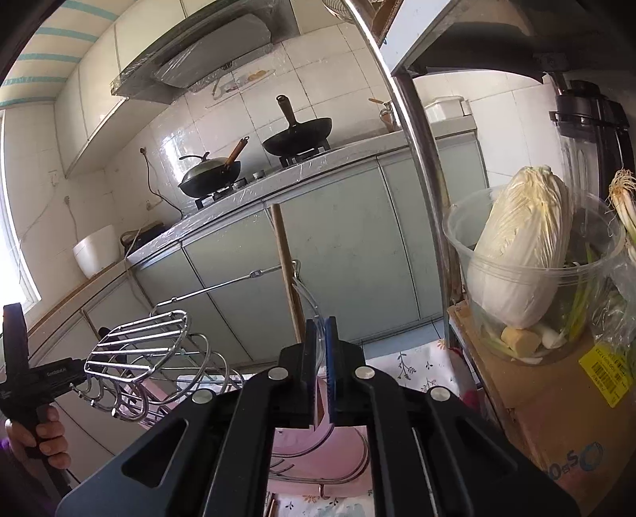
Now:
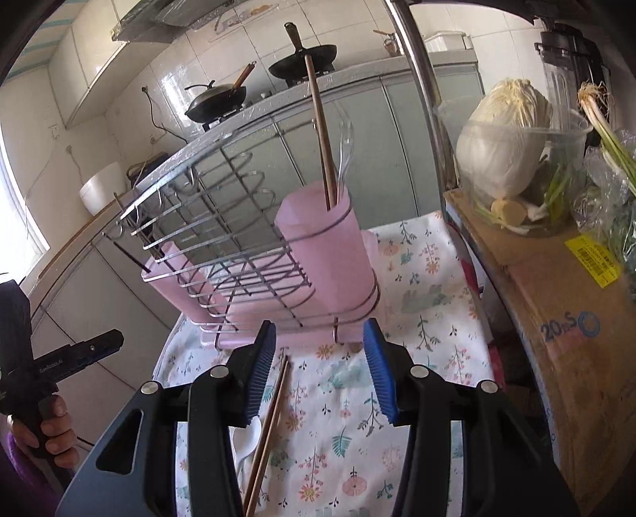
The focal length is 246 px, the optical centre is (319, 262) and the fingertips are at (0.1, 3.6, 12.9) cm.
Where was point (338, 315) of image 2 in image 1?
[324, 476]
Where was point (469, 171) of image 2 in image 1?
[481, 305]
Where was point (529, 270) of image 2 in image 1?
[537, 409]
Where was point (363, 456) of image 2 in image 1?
out of view
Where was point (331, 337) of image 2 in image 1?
[317, 490]
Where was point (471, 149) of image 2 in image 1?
[485, 285]
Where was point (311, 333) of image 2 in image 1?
[296, 484]
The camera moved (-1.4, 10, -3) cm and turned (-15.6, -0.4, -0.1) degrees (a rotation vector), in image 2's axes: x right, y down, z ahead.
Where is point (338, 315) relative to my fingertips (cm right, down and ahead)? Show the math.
In image 1: (324, 476)
Lens distortion: too large to triangulate
Depth by eye ≈ 24.3 cm
Right of the camera ≈ 1.9 cm
Down from the camera ≈ 5.4 cm
From the fingertips = (right, down, depth) - fingertips = (1.9, 5.4, 24.3) - (0.1, 3.6, 12.9) = (1.8, 1.8, 11.4) cm
Between the fingers? no
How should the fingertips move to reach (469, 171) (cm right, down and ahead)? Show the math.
In image 1: (481, 305)
Lens distortion: too large to triangulate
Depth by eye ≈ 25.2 cm
Right of the camera ≈ 18.9 cm
Down from the camera ≈ -11.4 cm
From the fingertips = (right, down, depth) - fingertips = (18.9, -11.4, 25.2) - (0.1, 3.6, 12.9) = (18.8, -15.0, 12.3) cm
Between the fingers? no
